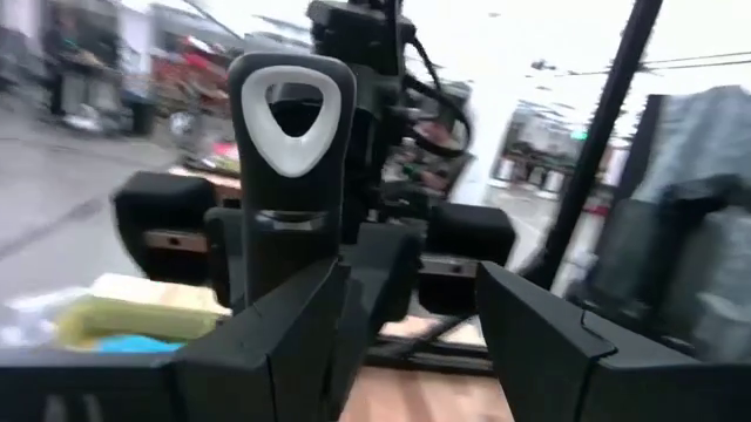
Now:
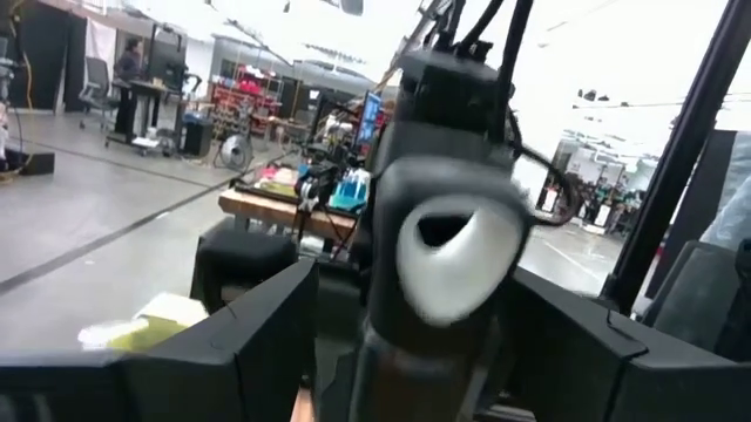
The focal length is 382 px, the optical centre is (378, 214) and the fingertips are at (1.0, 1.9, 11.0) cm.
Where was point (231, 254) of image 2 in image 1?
[149, 195]
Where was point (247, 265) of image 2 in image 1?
[166, 204]
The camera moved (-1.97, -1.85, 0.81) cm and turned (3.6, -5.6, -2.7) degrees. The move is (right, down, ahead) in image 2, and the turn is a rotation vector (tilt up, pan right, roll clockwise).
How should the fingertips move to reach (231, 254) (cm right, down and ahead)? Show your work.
Same point in image 1: (149, 195)
Lens distortion: small
Without the rotation = (149, 195) rotated by (-3.6, 5.6, 2.7) degrees = (198, 210)
Parallax in y = 210 - 254 = -44 px
Pixels from centre = 210 - 214 = -4 px
Depth = (focal length × move down - pixels from centre × move ahead) / parallax = (382 × (-1.85) - (-4) × 0.81) / (-44) = (-706.7 - (-3.24)) / (-44) = -703.46 / (-44) = 16.0 cm
Right of the camera = (x - centre x) × depth / focal length = (231 - 378) × 16.0 / 382 = -6.2 cm
Down from the camera = (y - centre y) × depth / focal length = (254 - 214) × 16.0 / 382 = 1.7 cm
From the fingertips = (right, down, depth) - fingertips = (-6.2, 1.7, 16.0) - (1.0, 1.9, 11.0) = (-7.2, -0.2, 5.0) cm
Between the fingers? no
